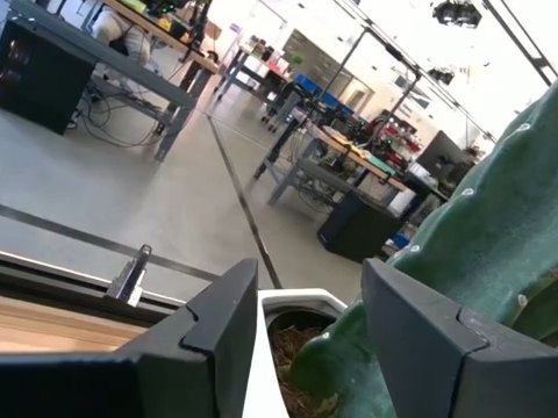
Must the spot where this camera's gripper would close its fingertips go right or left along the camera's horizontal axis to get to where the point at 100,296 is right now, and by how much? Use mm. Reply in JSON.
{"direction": "left", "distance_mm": 150}

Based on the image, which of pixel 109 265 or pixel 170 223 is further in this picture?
pixel 170 223

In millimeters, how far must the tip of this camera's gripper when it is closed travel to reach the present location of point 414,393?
42

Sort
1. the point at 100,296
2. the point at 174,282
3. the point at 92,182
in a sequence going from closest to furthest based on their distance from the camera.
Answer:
1. the point at 100,296
2. the point at 174,282
3. the point at 92,182

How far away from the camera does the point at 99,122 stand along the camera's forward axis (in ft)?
9.179

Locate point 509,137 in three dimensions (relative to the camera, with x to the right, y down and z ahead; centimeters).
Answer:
(8.9, -2.8, 14.4)

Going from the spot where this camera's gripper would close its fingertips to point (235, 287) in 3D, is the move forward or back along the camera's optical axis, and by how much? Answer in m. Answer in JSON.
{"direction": "back", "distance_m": 0.025}

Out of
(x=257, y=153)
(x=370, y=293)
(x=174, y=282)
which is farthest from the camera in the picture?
(x=257, y=153)

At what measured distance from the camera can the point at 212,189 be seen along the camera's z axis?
9.909 ft

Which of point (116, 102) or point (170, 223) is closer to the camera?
point (170, 223)

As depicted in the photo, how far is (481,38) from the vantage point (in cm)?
398.0

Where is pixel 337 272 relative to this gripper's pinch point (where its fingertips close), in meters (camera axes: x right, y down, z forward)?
(0.482, 0.514, 3.057)

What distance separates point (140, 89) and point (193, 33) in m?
0.866

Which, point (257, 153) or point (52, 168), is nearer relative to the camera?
point (52, 168)

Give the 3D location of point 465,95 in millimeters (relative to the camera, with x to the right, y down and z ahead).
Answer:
(2119, -1287, 4247)

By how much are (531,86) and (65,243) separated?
15.489 feet

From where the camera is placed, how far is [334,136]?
312.5 cm

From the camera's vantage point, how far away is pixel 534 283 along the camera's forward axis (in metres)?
0.133

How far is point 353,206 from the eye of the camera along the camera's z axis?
330.8cm

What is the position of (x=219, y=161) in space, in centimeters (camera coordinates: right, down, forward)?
(-58.0, -45.5, 365.6)

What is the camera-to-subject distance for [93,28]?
236.5 cm

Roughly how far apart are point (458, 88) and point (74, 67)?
3848 millimetres

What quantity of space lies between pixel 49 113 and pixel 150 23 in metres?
0.803

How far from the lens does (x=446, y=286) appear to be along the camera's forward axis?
15.4 centimetres

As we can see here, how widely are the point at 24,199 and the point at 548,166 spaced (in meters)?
1.977

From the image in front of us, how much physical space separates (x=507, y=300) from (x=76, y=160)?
7.967ft

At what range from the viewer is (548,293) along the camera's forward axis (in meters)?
0.142
